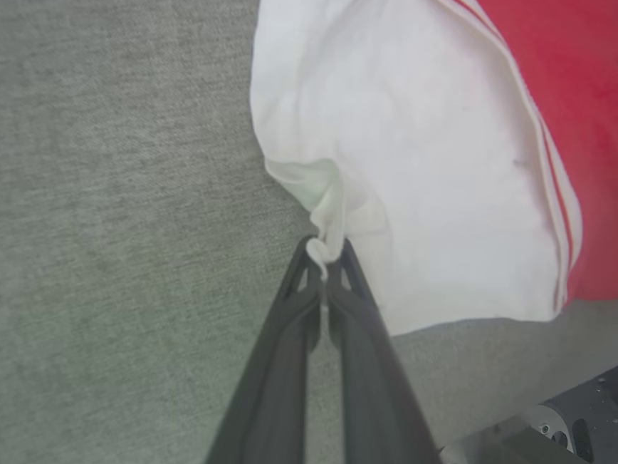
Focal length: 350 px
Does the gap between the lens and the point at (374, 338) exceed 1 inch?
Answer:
Yes.
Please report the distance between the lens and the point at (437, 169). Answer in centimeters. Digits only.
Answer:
12.3
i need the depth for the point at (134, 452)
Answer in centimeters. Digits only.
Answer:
12.0
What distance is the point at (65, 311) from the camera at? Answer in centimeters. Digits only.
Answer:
11.2
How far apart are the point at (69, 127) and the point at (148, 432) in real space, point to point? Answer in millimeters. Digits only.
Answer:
101
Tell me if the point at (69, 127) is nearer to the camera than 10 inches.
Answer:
Yes.
